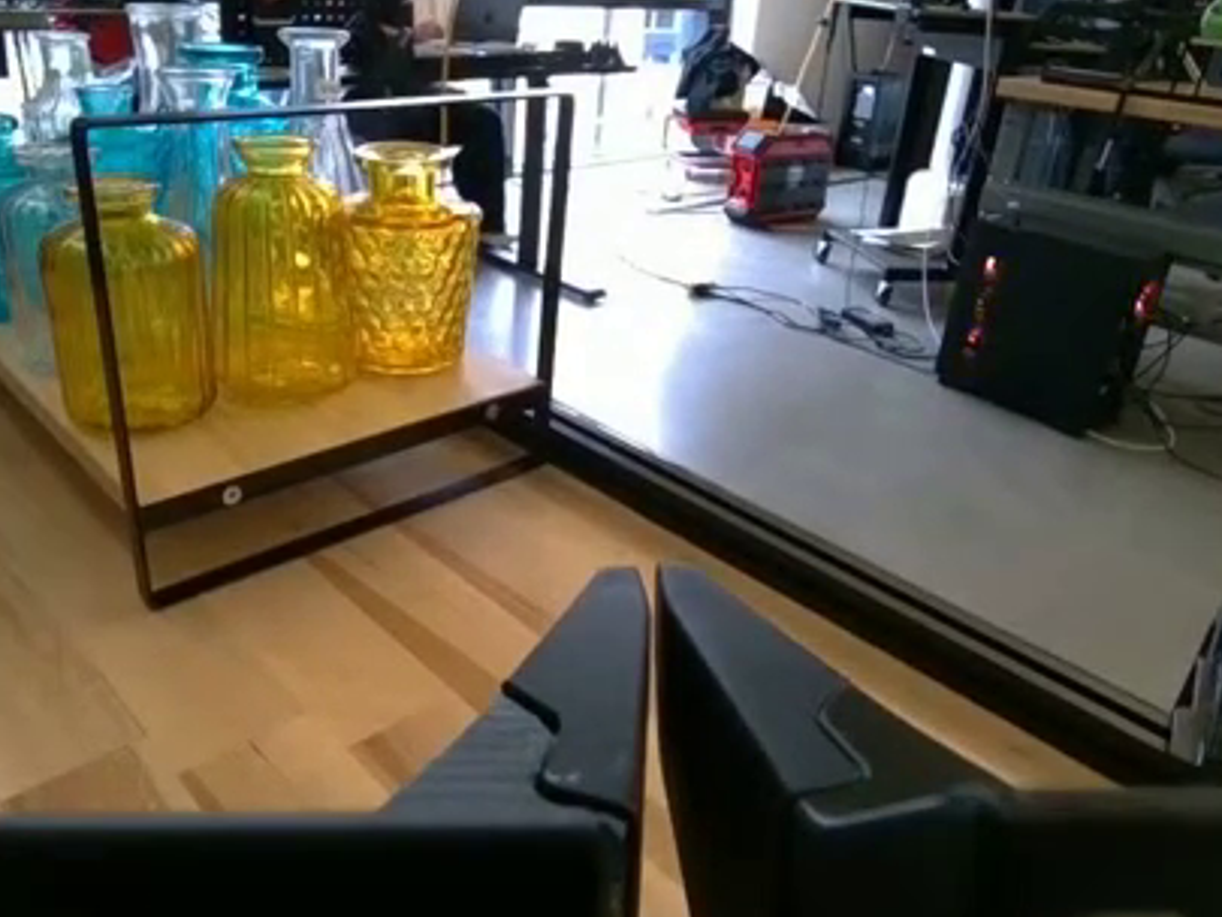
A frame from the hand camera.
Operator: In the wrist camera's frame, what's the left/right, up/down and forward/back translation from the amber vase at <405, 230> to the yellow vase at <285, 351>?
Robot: Left: 0.051 meters, down: 0.056 meters, back: 0.016 meters.
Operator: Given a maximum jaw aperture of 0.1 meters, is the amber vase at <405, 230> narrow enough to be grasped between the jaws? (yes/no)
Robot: Yes.
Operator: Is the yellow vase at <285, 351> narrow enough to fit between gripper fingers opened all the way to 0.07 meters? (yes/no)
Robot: Yes.
